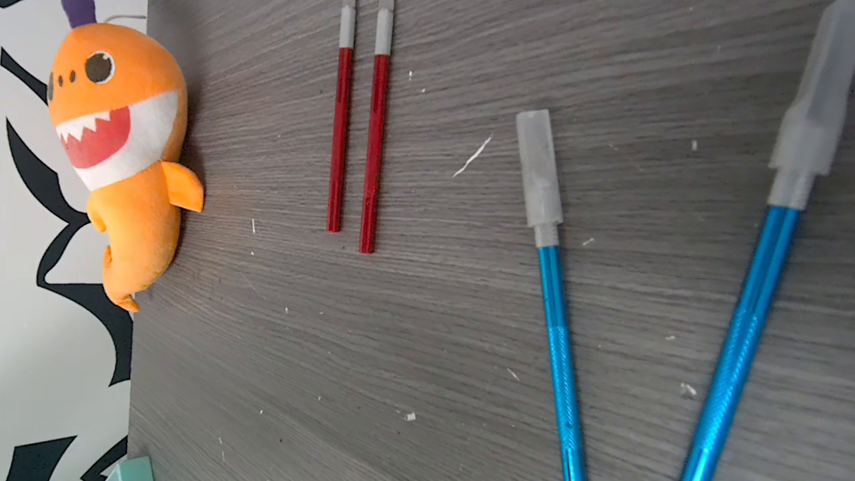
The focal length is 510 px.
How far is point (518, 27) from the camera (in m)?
0.208
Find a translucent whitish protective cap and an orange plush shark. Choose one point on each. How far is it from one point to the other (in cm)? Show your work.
Translucent whitish protective cap: at (537, 139), depth ≈ 18.6 cm
Orange plush shark: at (118, 85), depth ≈ 38.5 cm
Difference across the image ≈ 26.3 cm
Depth difference = 38.5 - 18.6 = 19.9 cm
Total distance = √(difference across the image² + depth difference²) = √(26.3² + 19.9²) = 33.0 cm
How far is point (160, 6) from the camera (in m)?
0.537
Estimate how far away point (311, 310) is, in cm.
31.2
